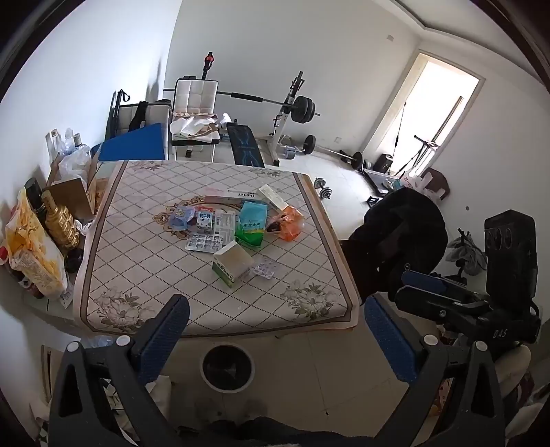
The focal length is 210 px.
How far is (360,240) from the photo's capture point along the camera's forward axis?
129.3 cm

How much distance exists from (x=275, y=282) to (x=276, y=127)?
2.252 metres

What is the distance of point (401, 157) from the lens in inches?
127.71

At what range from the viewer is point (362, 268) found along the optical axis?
1.265 meters

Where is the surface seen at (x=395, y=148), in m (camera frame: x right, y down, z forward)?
(2.078, -1.499, 3.059)

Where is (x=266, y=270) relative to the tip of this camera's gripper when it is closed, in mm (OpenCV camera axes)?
(-29, 76, 497)

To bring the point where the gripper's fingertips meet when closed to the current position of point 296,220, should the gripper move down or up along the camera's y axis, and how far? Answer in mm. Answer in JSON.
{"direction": "up", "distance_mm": 79}

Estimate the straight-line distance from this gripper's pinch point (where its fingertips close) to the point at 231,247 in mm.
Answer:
426

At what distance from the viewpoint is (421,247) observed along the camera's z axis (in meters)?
0.939

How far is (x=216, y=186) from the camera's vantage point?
78.4cm

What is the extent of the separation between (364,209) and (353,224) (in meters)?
0.421

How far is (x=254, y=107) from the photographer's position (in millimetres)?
2264

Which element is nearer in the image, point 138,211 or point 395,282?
point 138,211

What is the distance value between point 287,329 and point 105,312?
0.514m

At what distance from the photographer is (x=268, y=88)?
6.831ft

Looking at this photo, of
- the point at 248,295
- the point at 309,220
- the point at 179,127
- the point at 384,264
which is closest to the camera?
the point at 248,295

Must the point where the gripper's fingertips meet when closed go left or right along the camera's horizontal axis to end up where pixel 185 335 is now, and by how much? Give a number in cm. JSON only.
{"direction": "left", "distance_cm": 23.7}

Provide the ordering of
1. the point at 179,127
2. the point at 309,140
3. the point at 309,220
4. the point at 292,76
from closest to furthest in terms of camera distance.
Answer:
the point at 309,220, the point at 179,127, the point at 292,76, the point at 309,140

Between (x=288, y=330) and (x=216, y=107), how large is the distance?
2.511 meters

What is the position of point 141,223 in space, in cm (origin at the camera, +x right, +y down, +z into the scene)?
(-43.4, -3.3, 57.5)

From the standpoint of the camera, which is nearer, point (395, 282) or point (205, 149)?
point (395, 282)

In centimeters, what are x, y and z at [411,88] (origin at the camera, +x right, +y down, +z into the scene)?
(205.5, -219.6, 213.3)

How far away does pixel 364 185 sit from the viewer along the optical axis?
9.332 feet

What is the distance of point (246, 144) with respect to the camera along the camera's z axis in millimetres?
2130

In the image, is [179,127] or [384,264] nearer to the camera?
[384,264]

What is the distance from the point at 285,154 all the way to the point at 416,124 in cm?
243.7

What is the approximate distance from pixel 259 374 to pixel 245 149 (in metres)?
2.012
